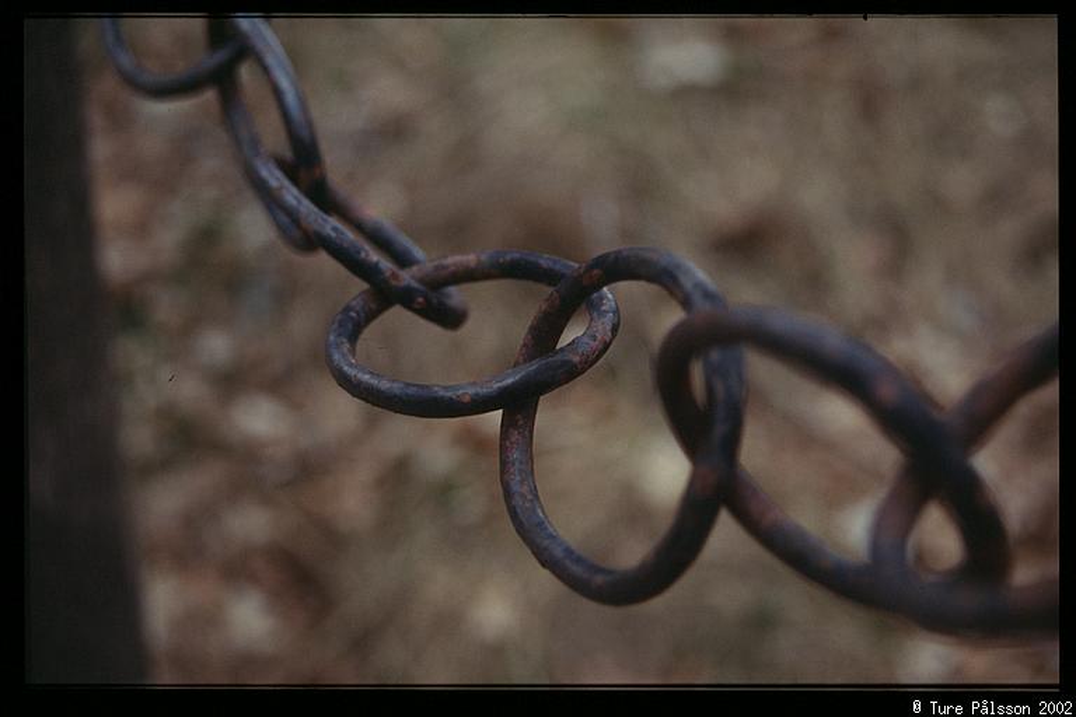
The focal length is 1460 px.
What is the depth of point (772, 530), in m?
0.311
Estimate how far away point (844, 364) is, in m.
0.293
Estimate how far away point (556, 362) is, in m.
0.339
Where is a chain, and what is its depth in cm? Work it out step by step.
Location: (685, 415)
Edges: (104, 37), (1057, 597)
Apparent size = sqrt((1057 - 104)**2 + (597 - 37)**2) = 1105 px
True size ~ 24.0 cm
Depth = focal length * true size / apparent size = 1460 * 24.0 / 1105 = 31.7 cm
